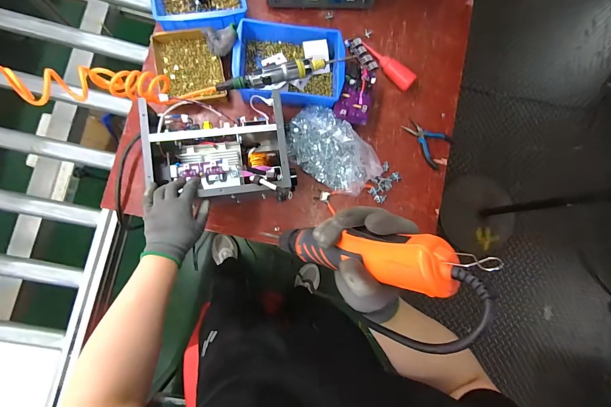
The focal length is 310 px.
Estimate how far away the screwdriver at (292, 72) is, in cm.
70.1
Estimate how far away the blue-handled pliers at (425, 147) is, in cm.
81.3
